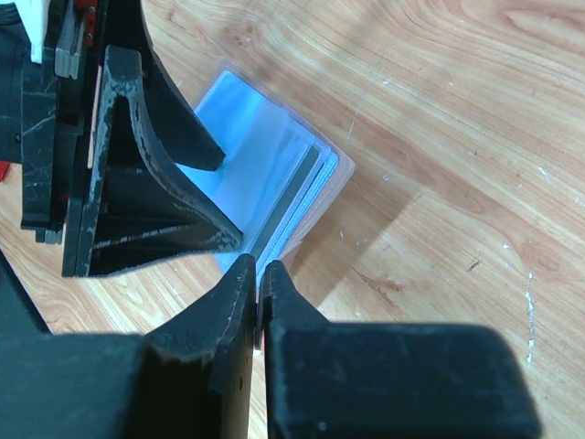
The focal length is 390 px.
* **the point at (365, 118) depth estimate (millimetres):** 231
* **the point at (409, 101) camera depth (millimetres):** 223
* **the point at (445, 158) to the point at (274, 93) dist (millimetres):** 115
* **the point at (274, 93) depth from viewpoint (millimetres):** 257
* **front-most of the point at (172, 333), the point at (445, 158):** point at (172, 333)
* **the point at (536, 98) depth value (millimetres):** 199
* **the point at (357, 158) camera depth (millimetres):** 230
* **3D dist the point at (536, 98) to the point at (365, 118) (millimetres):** 86
